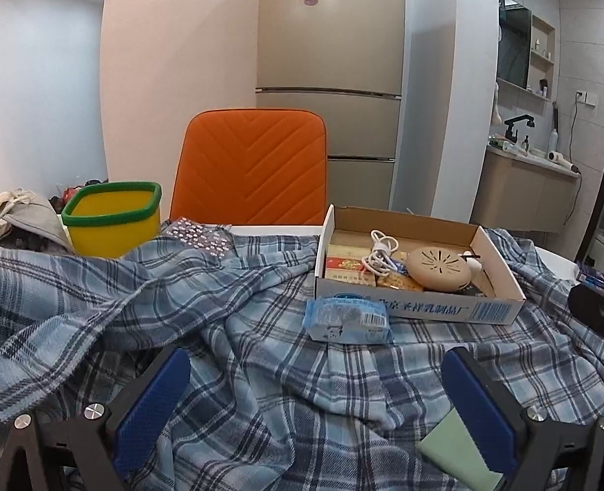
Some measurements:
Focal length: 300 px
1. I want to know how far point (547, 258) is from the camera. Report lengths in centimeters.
About 43.5 centimeters from the camera.
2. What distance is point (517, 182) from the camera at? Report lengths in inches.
Its depth is about 46.8 inches.
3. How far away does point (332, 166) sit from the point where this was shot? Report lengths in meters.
Looks like 1.062 meters.
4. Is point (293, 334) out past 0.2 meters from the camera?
yes
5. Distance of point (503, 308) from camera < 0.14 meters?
no
